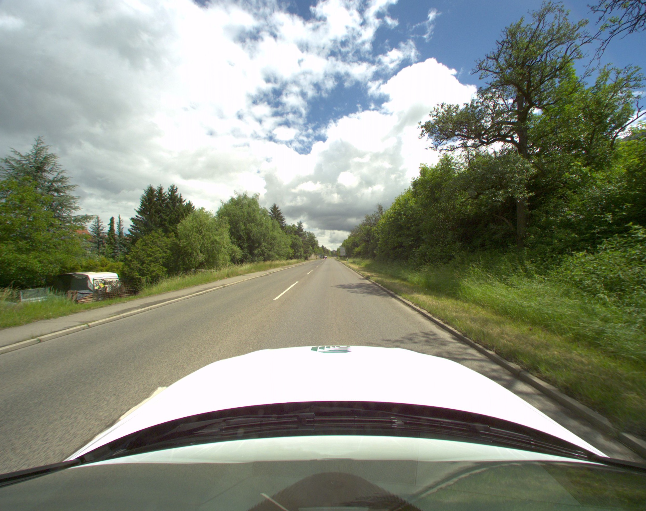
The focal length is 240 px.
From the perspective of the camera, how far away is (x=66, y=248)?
19328mm

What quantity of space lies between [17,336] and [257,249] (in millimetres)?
31582

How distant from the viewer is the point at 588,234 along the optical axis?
323 inches

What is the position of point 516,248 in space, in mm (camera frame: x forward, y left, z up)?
(11208, -8751, 266)

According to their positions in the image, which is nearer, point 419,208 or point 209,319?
point 209,319

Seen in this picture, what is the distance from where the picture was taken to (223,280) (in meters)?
17.5

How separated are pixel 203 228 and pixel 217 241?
1.60 meters

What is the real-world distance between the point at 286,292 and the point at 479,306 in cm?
698

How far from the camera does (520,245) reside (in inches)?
451

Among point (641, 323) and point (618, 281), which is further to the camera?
point (618, 281)

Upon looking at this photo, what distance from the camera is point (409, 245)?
18921mm

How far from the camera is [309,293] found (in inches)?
389

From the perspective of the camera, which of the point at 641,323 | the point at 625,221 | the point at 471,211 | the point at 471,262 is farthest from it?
the point at 471,211

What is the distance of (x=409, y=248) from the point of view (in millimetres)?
19940

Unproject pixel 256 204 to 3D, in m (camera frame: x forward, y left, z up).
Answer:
(41.15, 12.09, 8.27)

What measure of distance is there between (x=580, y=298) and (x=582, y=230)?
15.8 ft

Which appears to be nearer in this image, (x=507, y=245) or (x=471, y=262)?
(x=471, y=262)

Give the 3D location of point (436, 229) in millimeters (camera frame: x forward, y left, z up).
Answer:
(15733, -7064, 1562)

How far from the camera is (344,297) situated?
873 centimetres

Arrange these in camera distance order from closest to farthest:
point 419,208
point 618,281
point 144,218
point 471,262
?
point 618,281 → point 471,262 → point 419,208 → point 144,218

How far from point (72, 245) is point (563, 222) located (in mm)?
32712

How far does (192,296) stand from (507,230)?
1508 cm

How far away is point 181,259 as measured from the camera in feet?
78.1
